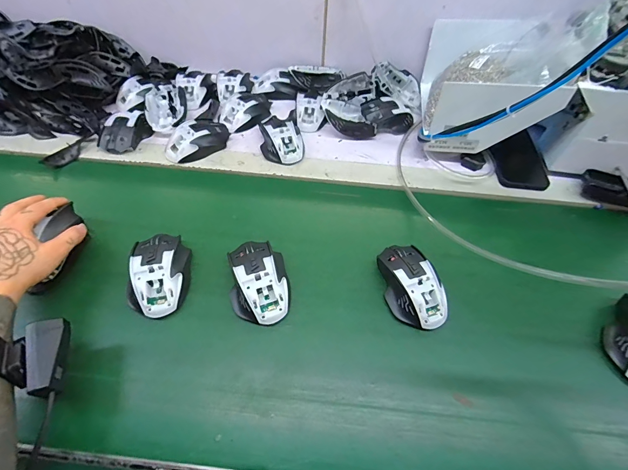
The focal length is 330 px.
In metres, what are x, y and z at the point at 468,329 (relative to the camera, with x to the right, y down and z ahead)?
(0.197, 0.121, 0.416)

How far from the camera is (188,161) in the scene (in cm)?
56.0

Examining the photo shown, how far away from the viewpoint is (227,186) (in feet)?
1.726

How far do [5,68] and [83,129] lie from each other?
15.2cm

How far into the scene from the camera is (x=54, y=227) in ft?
1.387

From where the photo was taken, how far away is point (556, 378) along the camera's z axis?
383 millimetres

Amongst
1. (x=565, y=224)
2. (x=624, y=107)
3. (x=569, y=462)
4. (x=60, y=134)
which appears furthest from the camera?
(x=60, y=134)

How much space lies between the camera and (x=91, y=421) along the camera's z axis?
1.108 feet

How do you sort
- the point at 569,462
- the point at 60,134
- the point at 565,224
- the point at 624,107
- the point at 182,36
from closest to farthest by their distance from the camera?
the point at 569,462
the point at 624,107
the point at 565,224
the point at 60,134
the point at 182,36

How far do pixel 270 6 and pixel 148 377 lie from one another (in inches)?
25.03

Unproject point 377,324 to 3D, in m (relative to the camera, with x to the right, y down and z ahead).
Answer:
(0.080, 0.114, 0.415)

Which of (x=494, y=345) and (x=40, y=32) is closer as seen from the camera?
(x=494, y=345)

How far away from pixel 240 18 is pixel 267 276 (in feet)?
1.705

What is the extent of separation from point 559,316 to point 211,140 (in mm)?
580

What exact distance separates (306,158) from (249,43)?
0.289 meters

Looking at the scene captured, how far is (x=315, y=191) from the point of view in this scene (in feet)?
1.740

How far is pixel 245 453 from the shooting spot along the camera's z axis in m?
0.330

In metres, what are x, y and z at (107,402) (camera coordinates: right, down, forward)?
(-0.222, 0.181, 0.351)

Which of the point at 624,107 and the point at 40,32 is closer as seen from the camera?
the point at 624,107

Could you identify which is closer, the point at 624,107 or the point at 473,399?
the point at 473,399

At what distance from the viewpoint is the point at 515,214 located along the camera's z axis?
53.5cm

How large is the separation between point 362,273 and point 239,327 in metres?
0.181

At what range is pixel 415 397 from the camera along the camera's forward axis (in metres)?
0.365
